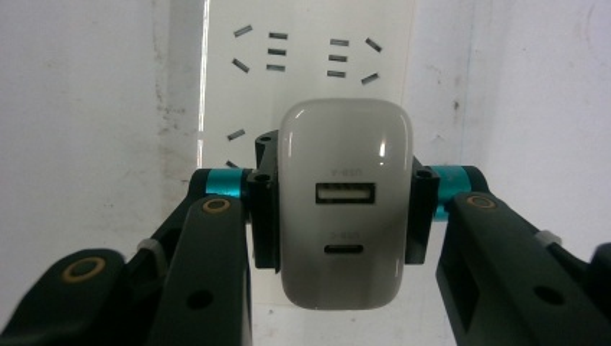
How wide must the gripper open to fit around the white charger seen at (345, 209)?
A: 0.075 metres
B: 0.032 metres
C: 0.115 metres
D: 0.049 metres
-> B
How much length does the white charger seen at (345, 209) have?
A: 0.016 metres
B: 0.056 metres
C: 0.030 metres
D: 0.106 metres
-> B
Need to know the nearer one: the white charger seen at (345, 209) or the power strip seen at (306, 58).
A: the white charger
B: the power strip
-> A
